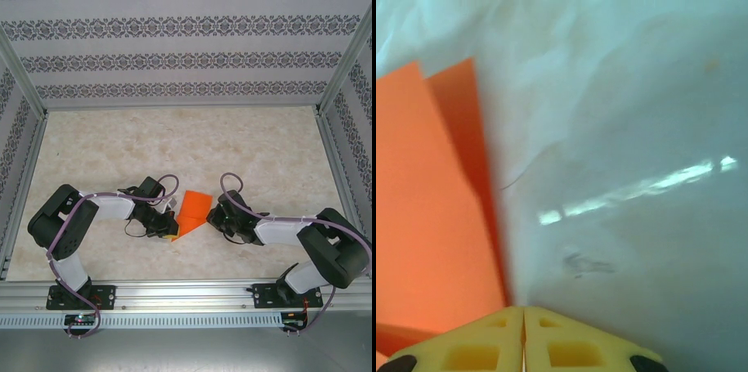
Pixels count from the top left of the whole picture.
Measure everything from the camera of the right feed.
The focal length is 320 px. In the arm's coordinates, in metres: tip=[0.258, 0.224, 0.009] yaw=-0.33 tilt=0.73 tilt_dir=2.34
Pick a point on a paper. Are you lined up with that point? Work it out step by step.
Paper: at (408, 213)
Spot straight below the gripper: (529, 317)
Offset right in the image: about -0.056 m
Offset up in the image: about 0.025 m
Image right, in the arm's axes = (cos(yaw), sin(yaw)) = (cos(-0.33), sin(-0.33)) = (0.946, -0.324)
Image up, in the arm's axes = (-sin(yaw), cos(yaw)) = (0.324, 0.946)
Move = offset right * image right + offset up * image up = -0.056 * (0.946, -0.324) + 0.025 * (0.324, 0.946) = (-0.045, 0.042) m
New position = tip + move = (0.258, 0.224) + (-0.045, 0.042) = (0.213, 0.266) m
Distance to move = sqrt((-0.045)^2 + 0.042^2) = 0.062 m
Lined up (within 0.02 m)? 0.062 >= 0.02, so no
